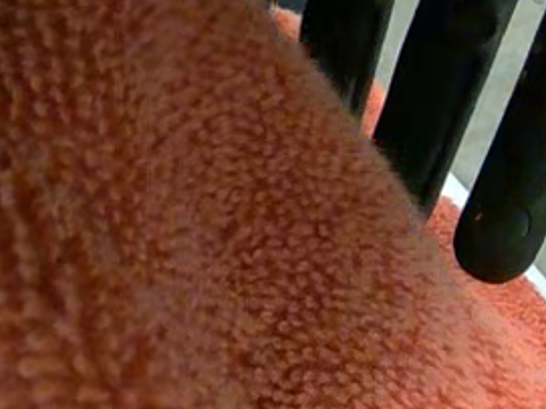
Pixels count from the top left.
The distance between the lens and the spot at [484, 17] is 13.1 cm.
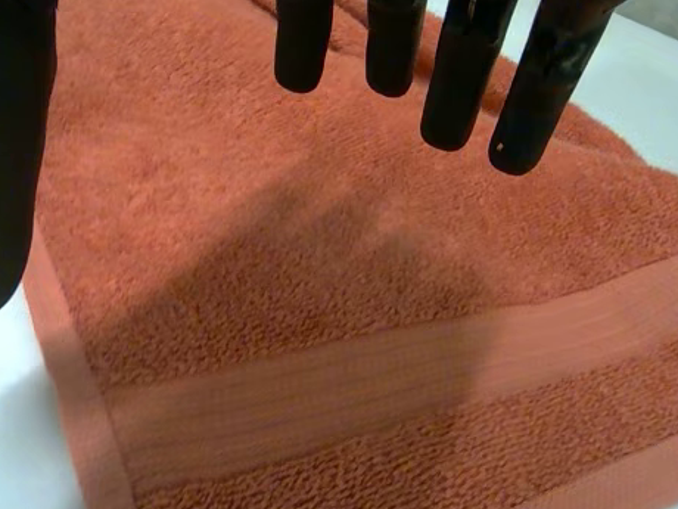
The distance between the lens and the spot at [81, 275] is 17.1 cm.
